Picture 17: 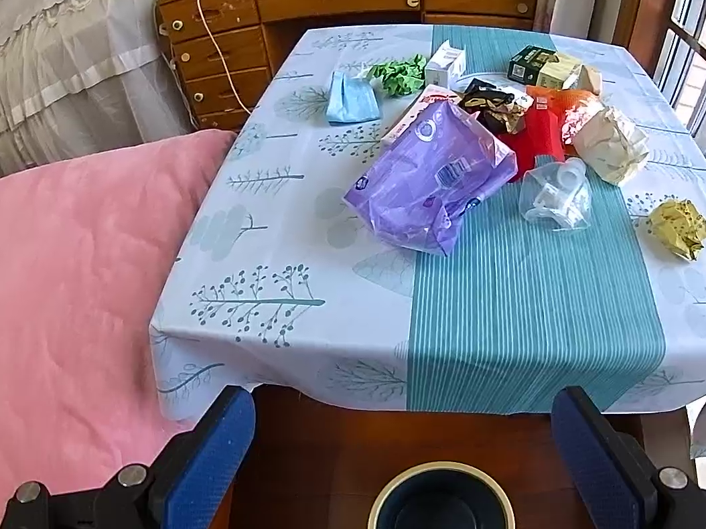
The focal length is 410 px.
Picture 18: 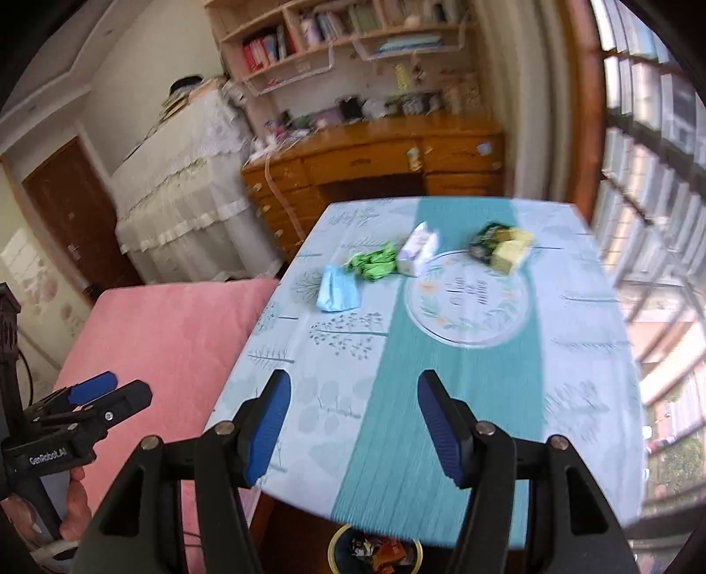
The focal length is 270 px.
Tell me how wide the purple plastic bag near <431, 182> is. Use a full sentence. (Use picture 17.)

The width of the purple plastic bag near <431, 182> is 9.1 cm.

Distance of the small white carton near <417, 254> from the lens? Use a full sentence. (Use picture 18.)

The camera's distance to the small white carton near <417, 254> comes out to 44.1 cm.

